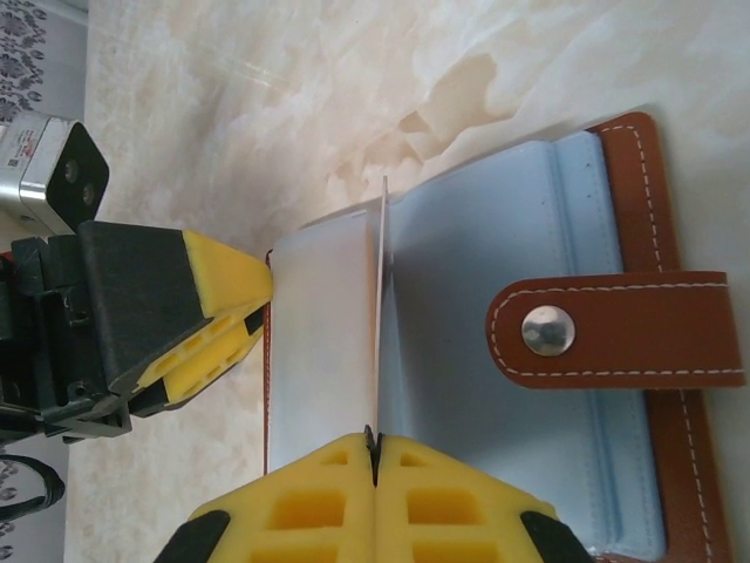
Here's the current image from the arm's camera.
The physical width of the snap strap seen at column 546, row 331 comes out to 1 inch.
